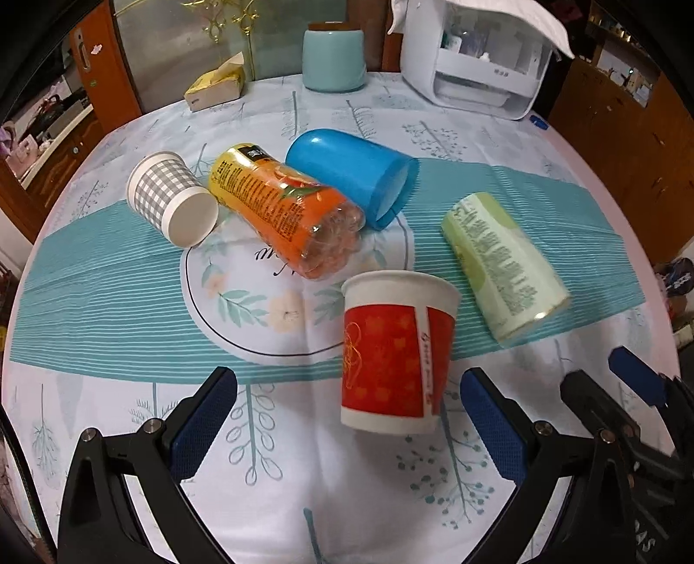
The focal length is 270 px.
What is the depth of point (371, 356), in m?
0.121
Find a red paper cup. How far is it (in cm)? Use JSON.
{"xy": [394, 351], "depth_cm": 11.8}
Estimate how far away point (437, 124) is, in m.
0.322
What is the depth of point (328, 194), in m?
0.155
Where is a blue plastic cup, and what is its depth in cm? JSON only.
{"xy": [355, 173], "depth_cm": 18.1}
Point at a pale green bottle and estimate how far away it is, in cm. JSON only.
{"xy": [502, 260], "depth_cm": 14.9}
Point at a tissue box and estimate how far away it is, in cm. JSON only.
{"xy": [214, 87], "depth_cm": 32.0}
